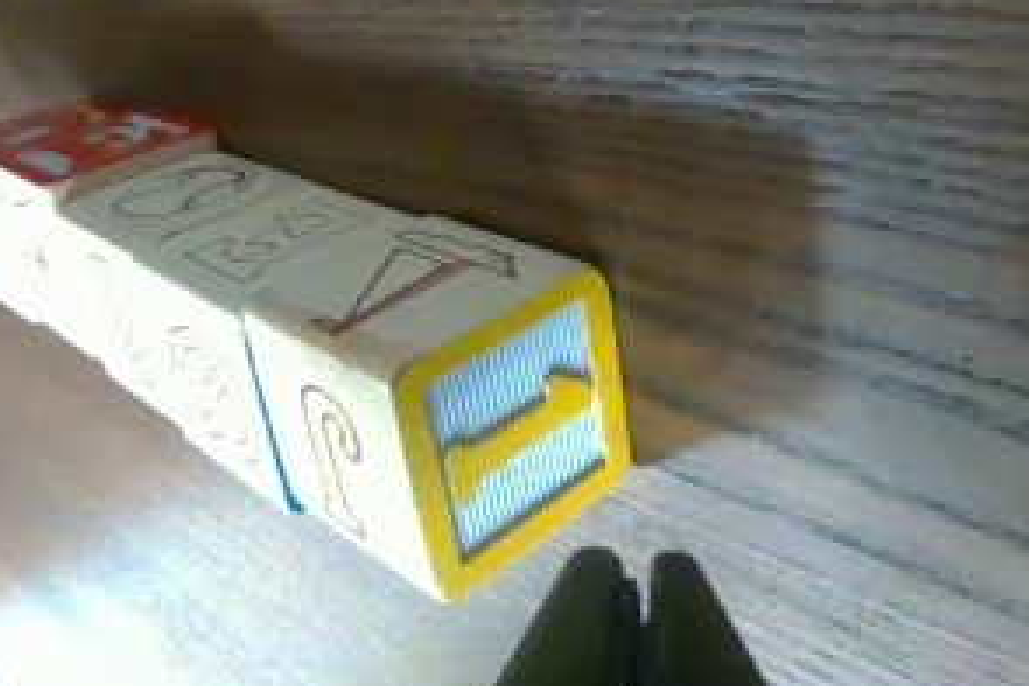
<question>Give your best guess for how wide the pale wooden block at (432, 334) is. Report lengths in mm. Answer in a sentence.</question>
<answer>It's about 41 millimetres across.</answer>
